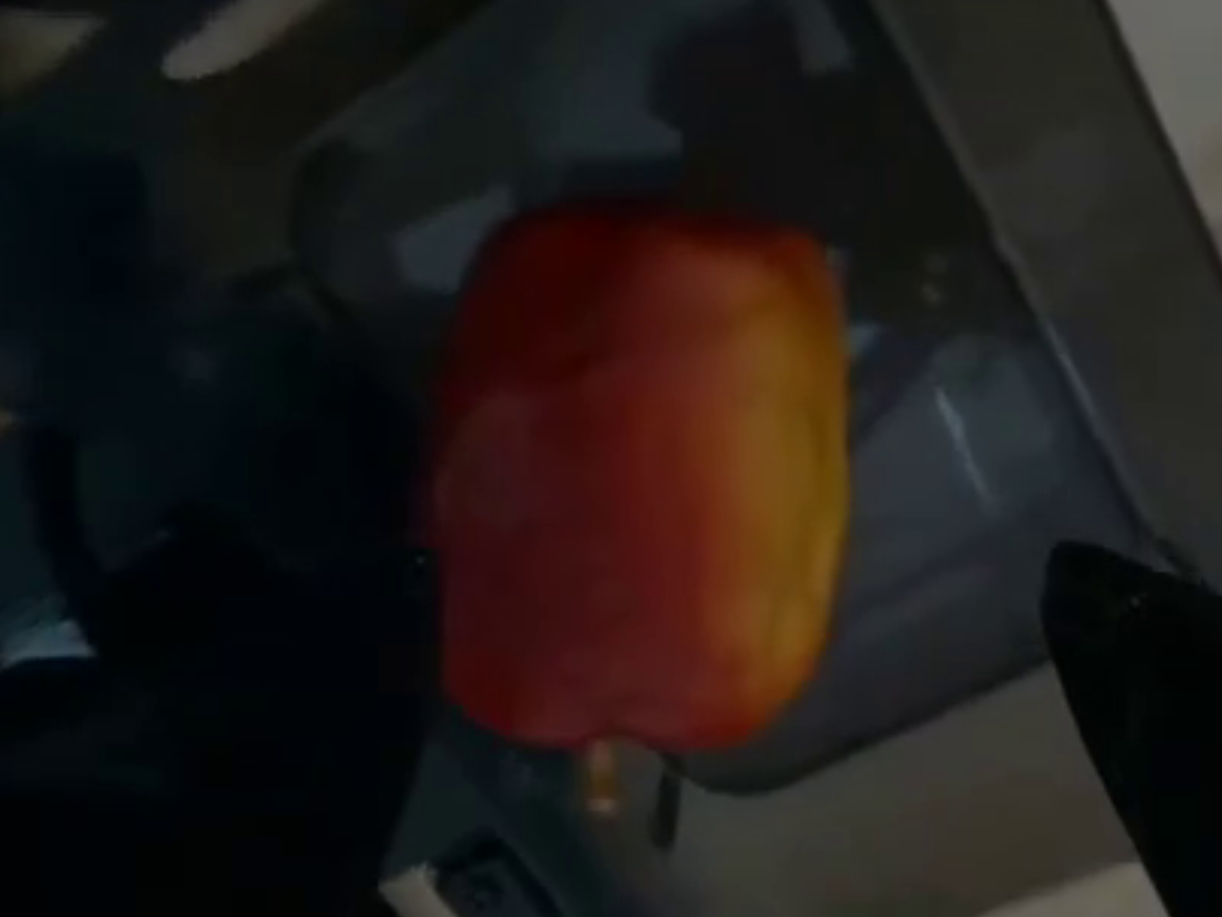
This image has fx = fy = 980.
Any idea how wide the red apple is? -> 6 cm
